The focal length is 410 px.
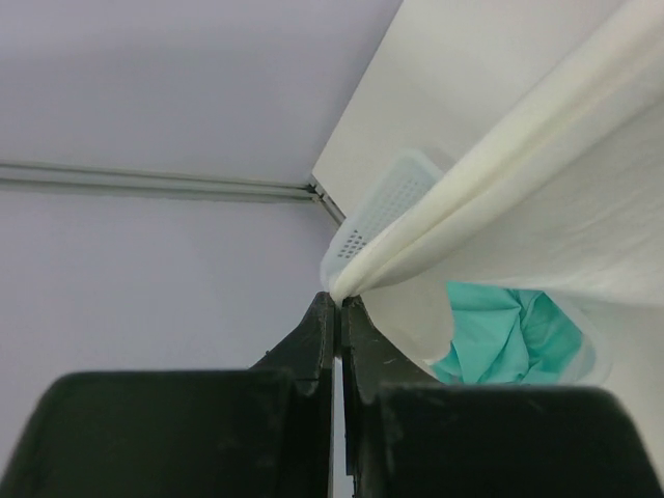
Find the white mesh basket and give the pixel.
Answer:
[389, 192]

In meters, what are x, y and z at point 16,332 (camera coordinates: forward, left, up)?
(0.404, 0.324, -0.084)

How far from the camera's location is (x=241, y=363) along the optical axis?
19.82 inches

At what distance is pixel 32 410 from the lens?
363 mm

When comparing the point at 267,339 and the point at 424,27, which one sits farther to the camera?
the point at 424,27

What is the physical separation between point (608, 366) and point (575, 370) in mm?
45

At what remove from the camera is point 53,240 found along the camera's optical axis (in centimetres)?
50.1

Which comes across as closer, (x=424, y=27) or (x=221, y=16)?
(x=221, y=16)

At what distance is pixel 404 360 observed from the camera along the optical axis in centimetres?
8.5

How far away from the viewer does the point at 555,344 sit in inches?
18.14

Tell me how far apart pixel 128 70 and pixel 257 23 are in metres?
0.188

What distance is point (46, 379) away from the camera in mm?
387

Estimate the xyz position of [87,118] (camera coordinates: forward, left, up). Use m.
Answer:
(0.542, 0.338, 0.177)

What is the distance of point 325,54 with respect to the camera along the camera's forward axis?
25.88 inches

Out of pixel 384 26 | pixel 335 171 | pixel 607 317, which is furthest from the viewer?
pixel 335 171

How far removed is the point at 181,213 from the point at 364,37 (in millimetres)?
419

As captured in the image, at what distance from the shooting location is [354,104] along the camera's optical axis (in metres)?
0.730

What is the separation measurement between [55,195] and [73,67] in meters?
0.173
